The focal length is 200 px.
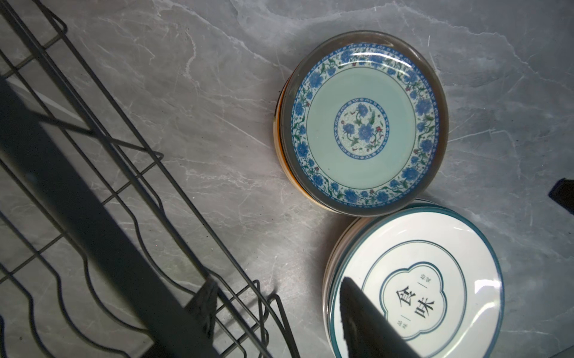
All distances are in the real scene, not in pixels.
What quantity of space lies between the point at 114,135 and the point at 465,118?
1.244 ft

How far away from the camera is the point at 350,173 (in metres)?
0.190

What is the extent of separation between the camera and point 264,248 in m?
0.212

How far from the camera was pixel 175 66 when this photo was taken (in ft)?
0.641

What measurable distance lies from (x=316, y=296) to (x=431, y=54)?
0.287 metres

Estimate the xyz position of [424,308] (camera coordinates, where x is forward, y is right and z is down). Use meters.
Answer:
(0.212, 0.153, 0.131)

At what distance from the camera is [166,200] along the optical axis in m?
0.198

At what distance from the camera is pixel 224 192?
205 mm

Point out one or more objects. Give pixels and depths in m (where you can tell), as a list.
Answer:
- emblem [435,279]: 0.211 m
- teal-patterned plate [362,124]: 0.190 m
- dish rack [137,173]

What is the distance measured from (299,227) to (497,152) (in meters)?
0.257

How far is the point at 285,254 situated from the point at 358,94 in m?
0.168

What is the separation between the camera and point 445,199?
0.780 feet

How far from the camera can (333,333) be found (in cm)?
19.0

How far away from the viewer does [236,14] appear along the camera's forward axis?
0.659 feet

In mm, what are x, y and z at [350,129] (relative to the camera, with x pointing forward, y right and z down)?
(189, 67, -41)
